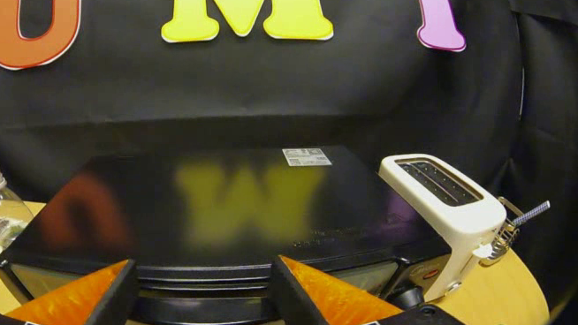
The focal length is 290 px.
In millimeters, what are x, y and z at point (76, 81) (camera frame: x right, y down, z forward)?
(-391, -179, 400)

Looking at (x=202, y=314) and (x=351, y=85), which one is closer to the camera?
(x=202, y=314)

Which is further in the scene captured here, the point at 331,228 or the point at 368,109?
the point at 368,109

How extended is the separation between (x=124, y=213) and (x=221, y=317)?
0.112 metres

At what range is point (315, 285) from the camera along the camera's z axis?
0.378 feet

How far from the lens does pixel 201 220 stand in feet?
0.589

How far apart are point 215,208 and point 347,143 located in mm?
434

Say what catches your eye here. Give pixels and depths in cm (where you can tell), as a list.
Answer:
- dark handle (202, 312): 12.6 cm
- electric oven (219, 211): 19.2 cm
- small wire basket (507, 233)
- white toaster (446, 203): 28.0 cm

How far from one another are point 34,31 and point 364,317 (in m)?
0.677

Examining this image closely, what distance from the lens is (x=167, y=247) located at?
14.9cm

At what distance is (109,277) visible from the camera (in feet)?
0.334

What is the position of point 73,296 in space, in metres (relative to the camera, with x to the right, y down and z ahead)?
(-0.082, 0.065, 0.078)

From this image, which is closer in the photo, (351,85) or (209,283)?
(209,283)

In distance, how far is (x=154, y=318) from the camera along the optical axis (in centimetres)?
11.6

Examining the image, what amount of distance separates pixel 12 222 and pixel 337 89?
574 mm

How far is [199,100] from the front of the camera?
48.1 cm

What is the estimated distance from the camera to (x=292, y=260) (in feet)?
0.456

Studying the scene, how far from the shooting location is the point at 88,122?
43.2 centimetres
